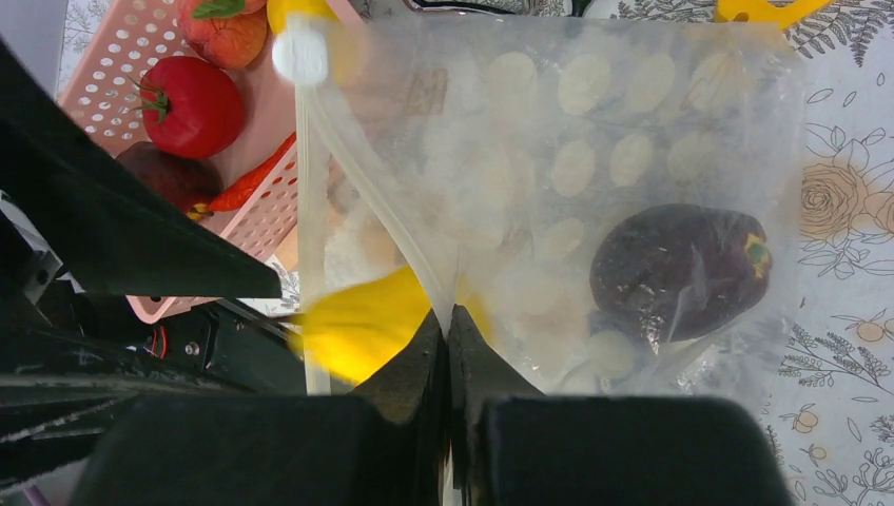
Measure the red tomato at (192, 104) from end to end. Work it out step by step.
Real size ≈ 8.1 cm
Endpoints: (188, 57), (198, 158)
Size in pixels = √((198 - 188)² + (158 - 57)²) = 101 px
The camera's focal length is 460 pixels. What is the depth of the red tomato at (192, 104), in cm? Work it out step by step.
Distance from the camera = focal length × real size / size in pixels = 460 × 8.1 / 101 = 36.9 cm
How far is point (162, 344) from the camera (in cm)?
46.8
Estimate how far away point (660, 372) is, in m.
0.281
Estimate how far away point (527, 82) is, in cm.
29.0
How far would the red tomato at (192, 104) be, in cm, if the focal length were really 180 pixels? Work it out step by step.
Distance from the camera = focal length × real size / size in pixels = 180 × 8.1 / 101 = 14.4 cm
